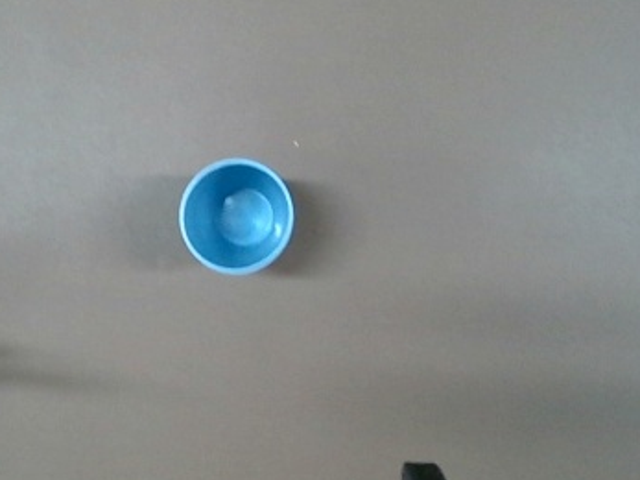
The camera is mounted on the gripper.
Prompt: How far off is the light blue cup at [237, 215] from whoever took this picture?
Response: Approximately 23 inches

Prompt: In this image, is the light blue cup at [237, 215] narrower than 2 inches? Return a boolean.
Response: False

